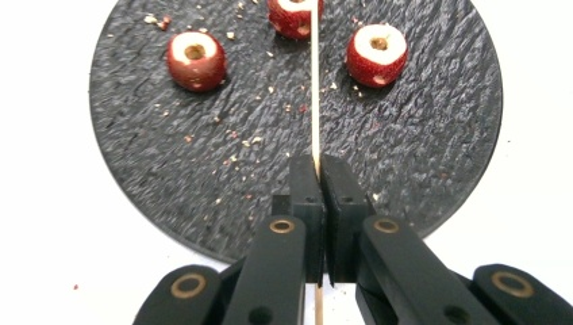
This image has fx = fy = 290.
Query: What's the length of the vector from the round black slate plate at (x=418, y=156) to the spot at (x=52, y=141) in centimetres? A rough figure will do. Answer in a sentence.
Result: It's about 19 cm.
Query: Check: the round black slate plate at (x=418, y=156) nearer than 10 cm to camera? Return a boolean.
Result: False
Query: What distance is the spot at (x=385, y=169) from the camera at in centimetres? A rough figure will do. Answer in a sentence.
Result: The spot at (x=385, y=169) sits about 14 cm away.
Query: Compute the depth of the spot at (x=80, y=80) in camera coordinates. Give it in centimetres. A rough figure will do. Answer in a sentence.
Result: It's roughly 17 cm from the lens.
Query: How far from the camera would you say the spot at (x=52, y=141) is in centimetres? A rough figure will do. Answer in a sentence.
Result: That's 16 cm.
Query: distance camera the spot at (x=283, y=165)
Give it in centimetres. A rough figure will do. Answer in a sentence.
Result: The camera is 15 cm from the spot at (x=283, y=165).
